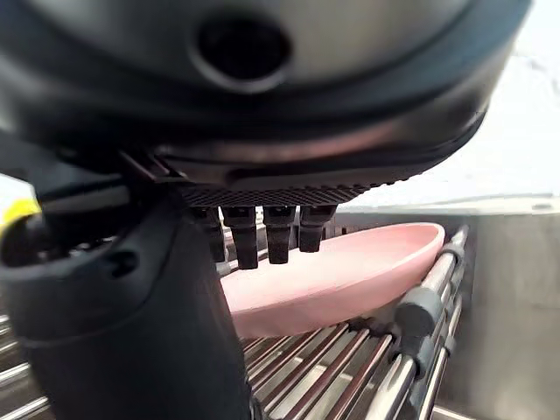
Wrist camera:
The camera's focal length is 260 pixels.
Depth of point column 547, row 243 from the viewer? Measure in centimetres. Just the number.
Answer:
20.8
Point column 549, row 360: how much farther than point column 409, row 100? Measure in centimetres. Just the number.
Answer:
16.7
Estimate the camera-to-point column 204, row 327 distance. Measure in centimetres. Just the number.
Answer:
6.2
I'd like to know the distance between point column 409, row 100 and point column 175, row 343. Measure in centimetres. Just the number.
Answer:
6.7
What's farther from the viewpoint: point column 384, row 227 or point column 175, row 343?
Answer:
point column 384, row 227
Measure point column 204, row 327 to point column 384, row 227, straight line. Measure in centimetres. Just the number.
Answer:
29.0
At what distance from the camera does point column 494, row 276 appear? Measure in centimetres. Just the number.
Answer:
23.5
